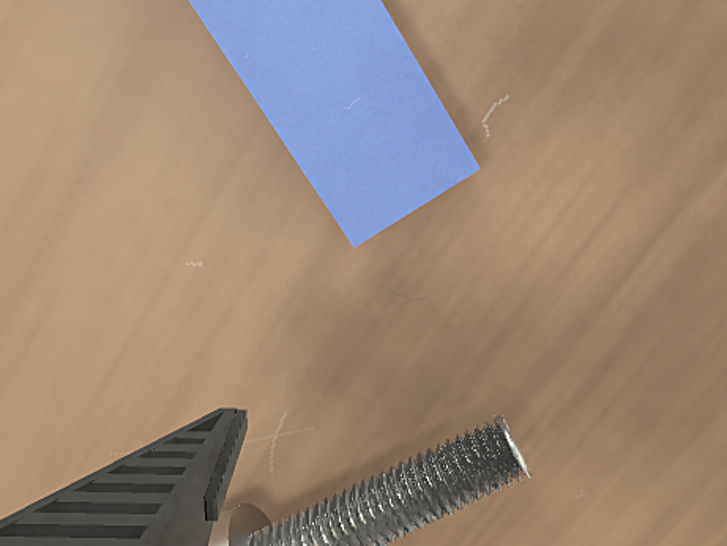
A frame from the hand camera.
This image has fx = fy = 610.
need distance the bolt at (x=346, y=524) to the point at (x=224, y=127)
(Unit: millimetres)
Approximately 96 mm.
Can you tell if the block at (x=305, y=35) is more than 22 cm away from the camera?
No
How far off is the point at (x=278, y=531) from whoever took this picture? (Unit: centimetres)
I'd estimate 15 cm.
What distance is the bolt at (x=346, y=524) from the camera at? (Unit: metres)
Estimated at 0.15 m.
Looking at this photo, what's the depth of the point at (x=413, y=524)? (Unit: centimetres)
I'd estimate 14 cm.
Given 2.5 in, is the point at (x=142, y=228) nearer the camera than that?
No
